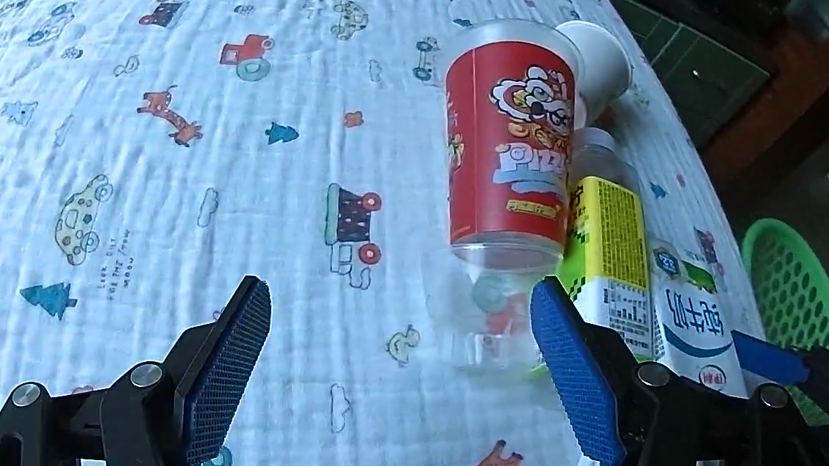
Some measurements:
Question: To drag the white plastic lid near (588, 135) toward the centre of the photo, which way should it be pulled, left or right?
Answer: left

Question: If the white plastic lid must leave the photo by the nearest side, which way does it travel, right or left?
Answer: right

